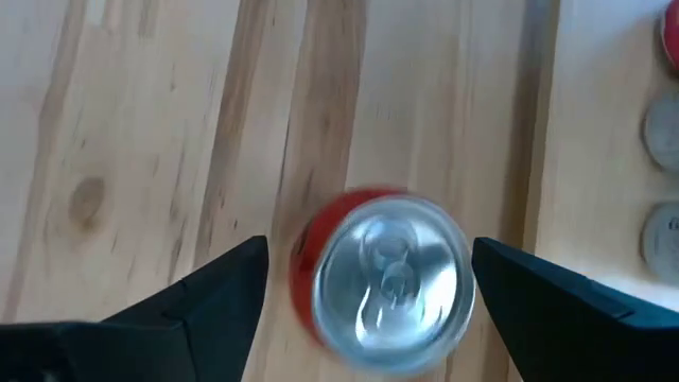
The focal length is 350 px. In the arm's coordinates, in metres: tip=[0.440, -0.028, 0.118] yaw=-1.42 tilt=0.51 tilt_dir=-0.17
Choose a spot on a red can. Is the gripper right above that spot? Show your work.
Red can: at (387, 281)
Spot straight below the gripper: (380, 249)
Error right in the image: about 0.002 m
Error up in the image: about -0.010 m
Image right, in the arm's axes = (cos(yaw), sin(yaw)) = (cos(-1.42), sin(-1.42)) = (0.150, -0.989)
Image up, in the arm's axes = (-sin(yaw), cos(yaw)) = (0.989, 0.150)
Move = error right * image right + error up * image up = 0.002 * (0.150, -0.989) + (-0.010) * (0.989, 0.150) = (-0.010, -0.003) m
Goal = tip + move = (0.440, -0.028) + (-0.010, -0.003) = (0.430, -0.031) m
Distance to move = sqrt((-0.010)^2 + (-0.003)^2) = 0.010 m
Lined up (within 0.02 m)? 0.010 < 0.02, so yes
